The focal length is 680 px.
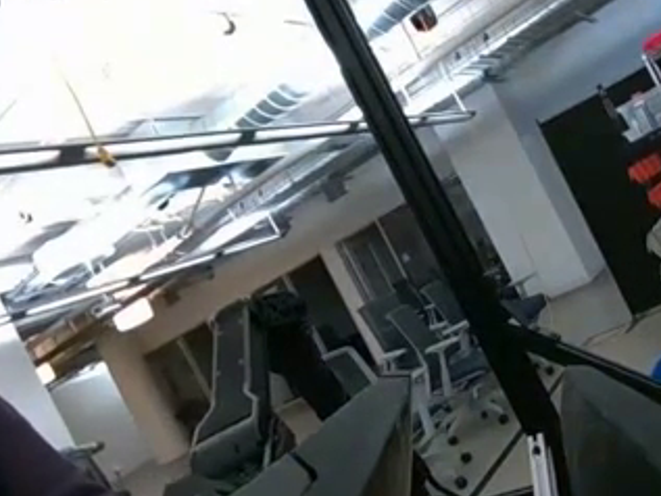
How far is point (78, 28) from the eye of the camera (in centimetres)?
382.9

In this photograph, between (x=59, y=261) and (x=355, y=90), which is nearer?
(x=355, y=90)

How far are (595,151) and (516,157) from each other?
32.35 inches

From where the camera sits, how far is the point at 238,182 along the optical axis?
232.82 inches

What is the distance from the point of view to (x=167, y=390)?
572.4 centimetres

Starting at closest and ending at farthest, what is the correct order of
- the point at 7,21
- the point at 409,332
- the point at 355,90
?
the point at 355,90 < the point at 7,21 < the point at 409,332

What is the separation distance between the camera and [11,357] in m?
5.423

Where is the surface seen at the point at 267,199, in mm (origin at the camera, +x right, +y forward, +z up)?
(-511, 5952, 411)

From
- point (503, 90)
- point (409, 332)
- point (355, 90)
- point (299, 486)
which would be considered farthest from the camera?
point (503, 90)

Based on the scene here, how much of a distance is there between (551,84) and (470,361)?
235.0 cm

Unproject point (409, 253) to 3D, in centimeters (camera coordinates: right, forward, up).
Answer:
(66.6, 558.5, -4.6)

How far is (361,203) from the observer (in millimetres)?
5767

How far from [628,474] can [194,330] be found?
19.401 ft

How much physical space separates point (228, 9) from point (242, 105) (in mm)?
995

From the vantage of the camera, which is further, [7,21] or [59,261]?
[59,261]

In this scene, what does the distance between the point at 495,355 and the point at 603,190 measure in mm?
4475

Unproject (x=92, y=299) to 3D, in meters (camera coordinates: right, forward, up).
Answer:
(-1.915, 5.819, -0.427)

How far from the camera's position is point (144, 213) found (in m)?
5.794

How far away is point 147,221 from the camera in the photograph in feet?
19.064

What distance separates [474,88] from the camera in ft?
18.709

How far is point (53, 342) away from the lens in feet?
18.788

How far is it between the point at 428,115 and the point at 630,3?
182.7 centimetres

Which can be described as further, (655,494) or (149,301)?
(149,301)
